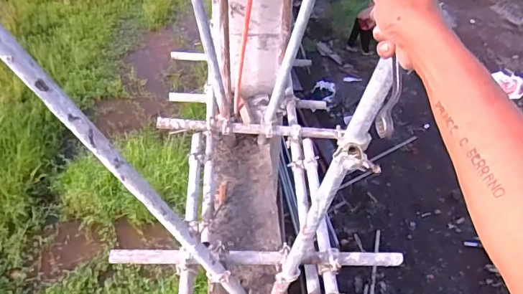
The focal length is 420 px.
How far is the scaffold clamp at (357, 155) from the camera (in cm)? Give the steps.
Edge pixels: (342, 137), (378, 173)
Physical size ≈ 13.0 cm
Size in pixels = √((378 - 342)² + (173 - 137)²) = 51 px
Depth = focal length · physical size / size in pixels = 420 · 13.0 / 51 = 107.1 cm
